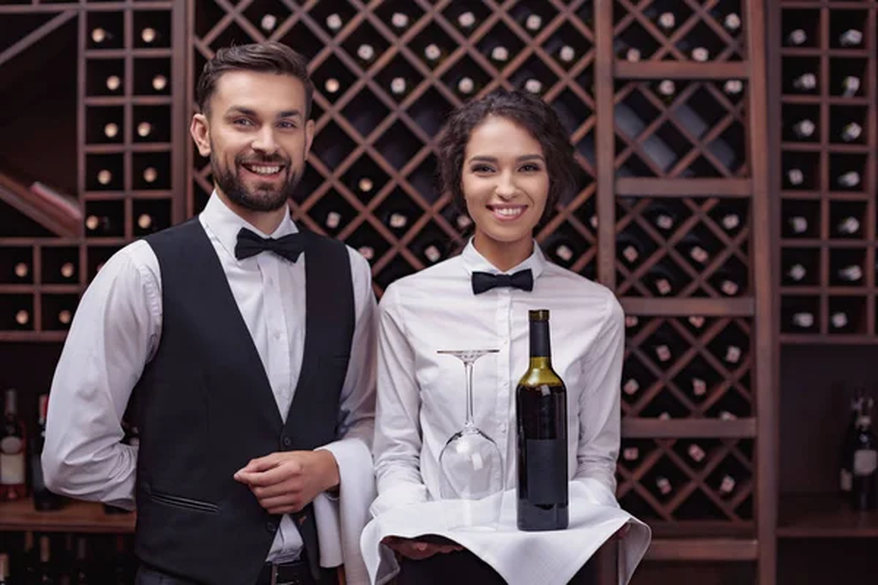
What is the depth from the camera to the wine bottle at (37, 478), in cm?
248.4
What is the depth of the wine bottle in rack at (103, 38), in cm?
244.7
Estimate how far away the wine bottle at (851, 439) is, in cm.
276.0
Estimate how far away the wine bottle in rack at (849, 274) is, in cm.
250.2
